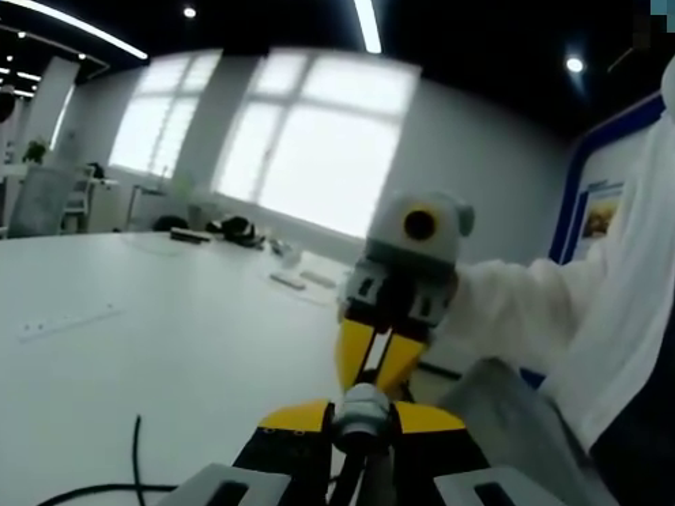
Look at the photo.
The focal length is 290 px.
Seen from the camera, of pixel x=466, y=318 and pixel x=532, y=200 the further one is pixel x=532, y=200.
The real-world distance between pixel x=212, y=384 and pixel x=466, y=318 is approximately 1.3 ft.
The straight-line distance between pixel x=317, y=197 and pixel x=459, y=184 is 4.0 ft.
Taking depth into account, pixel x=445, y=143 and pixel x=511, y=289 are 7.5 ft apart.
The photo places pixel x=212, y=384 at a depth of 1.4 ft.
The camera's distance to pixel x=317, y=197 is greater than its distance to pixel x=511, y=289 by 7.3 ft.
